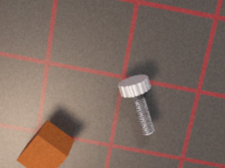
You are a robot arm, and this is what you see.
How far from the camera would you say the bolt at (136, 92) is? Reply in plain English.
I'd estimate 25.5 centimetres.

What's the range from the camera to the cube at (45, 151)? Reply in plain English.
Estimated at 26.9 centimetres.

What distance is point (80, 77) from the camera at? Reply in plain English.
Its depth is about 27.6 centimetres.

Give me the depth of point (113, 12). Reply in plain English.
Maybe 26.0 centimetres.

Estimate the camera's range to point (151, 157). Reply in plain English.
Maybe 28.9 centimetres.

